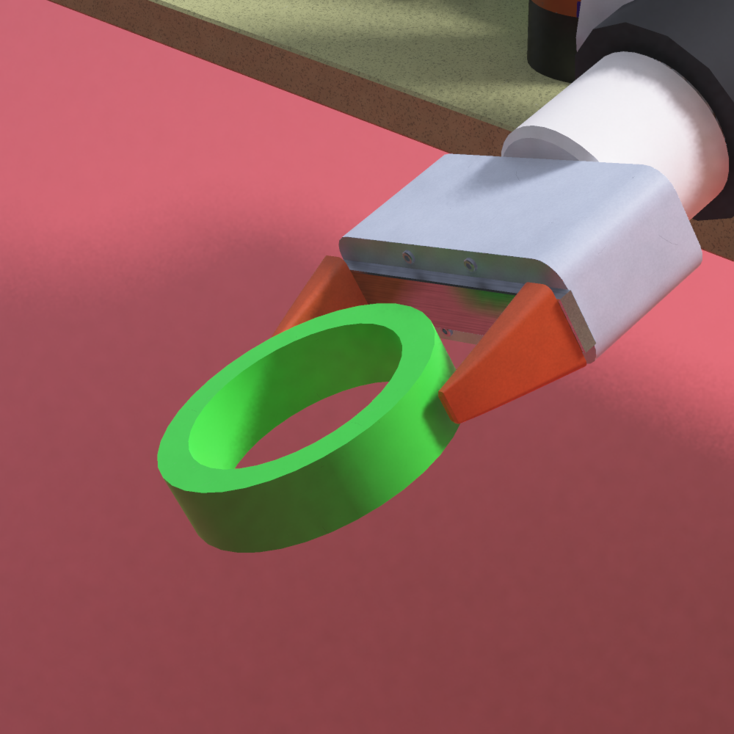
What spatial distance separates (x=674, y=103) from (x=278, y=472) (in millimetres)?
197

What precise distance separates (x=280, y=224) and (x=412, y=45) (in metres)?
1.400

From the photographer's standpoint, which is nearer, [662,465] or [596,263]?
[596,263]

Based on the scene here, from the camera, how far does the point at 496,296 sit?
64.6 cm

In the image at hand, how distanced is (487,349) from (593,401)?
1605mm

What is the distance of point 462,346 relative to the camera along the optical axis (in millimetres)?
2322

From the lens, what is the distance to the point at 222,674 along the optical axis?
178.5cm

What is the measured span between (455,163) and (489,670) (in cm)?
112.0

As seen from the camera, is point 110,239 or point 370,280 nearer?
point 370,280

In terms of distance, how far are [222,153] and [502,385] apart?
2.247m

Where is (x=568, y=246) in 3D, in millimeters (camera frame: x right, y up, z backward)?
(62, 37, -628)

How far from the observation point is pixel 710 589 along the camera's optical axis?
6.206 feet

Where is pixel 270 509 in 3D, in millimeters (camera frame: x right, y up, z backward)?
(-29, -43, -608)

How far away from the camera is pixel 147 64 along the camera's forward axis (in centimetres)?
315.3

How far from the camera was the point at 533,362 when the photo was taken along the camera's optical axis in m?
0.622

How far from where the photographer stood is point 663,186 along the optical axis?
2.110 ft

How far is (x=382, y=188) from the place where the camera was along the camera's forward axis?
272.1 centimetres

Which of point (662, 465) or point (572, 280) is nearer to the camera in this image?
point (572, 280)

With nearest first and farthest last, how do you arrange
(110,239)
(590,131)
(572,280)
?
1. (572,280)
2. (590,131)
3. (110,239)

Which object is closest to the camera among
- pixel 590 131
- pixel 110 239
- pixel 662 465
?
pixel 590 131

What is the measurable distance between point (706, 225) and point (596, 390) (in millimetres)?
1204

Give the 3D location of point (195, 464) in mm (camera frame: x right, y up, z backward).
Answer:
(-54, -30, -634)

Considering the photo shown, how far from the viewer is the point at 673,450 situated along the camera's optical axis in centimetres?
211.4
